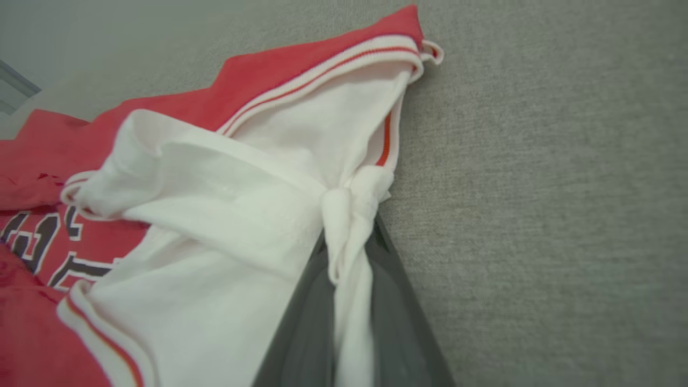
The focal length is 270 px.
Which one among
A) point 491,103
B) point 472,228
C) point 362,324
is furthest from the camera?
point 491,103

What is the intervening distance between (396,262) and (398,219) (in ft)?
0.080

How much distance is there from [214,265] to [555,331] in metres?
0.104

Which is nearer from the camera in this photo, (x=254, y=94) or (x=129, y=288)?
(x=129, y=288)

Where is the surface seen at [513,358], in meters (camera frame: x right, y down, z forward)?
(0.045, 0.044, 0.069)

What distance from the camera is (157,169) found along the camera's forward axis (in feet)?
0.320

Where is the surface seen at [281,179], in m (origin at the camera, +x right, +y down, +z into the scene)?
(-0.023, -0.004, 0.098)

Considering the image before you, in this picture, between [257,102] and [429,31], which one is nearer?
[257,102]

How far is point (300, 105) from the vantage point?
105 mm

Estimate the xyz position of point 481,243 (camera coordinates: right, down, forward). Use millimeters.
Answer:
(44, 16, 84)

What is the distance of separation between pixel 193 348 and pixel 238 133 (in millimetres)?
81

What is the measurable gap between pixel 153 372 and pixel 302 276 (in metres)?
0.063

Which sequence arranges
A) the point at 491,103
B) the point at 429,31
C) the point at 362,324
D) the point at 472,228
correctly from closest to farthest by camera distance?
the point at 362,324
the point at 472,228
the point at 491,103
the point at 429,31

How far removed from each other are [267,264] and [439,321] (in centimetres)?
5.5

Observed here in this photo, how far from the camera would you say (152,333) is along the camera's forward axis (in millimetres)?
89

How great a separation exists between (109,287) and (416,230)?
0.375ft

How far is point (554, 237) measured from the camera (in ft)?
0.260

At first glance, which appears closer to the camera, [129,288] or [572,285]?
[572,285]

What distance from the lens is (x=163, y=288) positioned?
0.092m

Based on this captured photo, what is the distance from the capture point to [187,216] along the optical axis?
9.7cm

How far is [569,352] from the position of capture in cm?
6.7

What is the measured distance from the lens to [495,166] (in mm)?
95

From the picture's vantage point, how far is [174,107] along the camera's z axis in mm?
147
